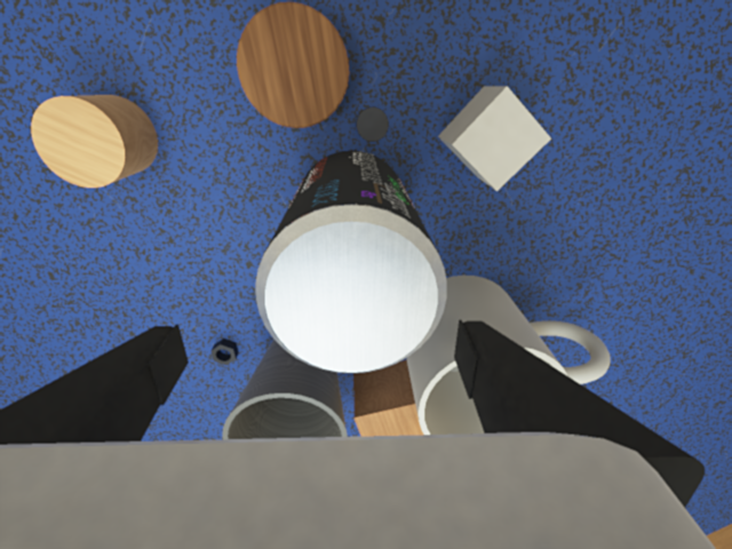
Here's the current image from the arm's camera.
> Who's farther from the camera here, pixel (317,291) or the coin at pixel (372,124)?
the coin at pixel (372,124)
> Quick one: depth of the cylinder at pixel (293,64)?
approximately 7.1 inches
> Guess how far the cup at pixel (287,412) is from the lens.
approximately 10.7 inches
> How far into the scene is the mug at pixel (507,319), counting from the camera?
approximately 8.5 inches
